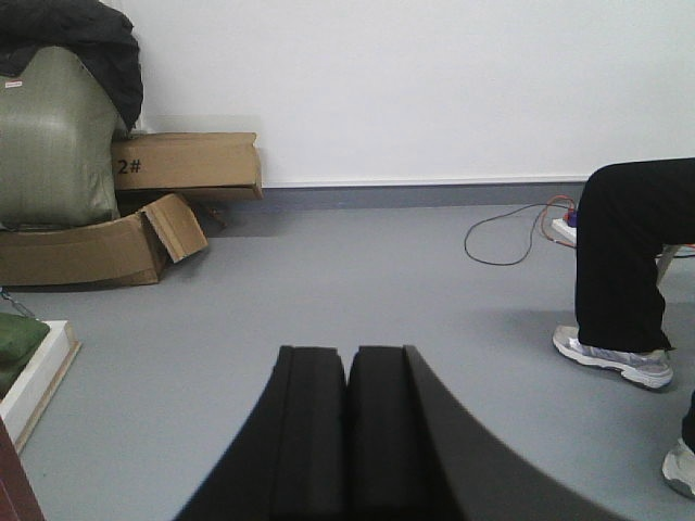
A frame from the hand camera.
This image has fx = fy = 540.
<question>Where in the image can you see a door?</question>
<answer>not in the image</answer>
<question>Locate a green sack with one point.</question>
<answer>(49, 135)</answer>
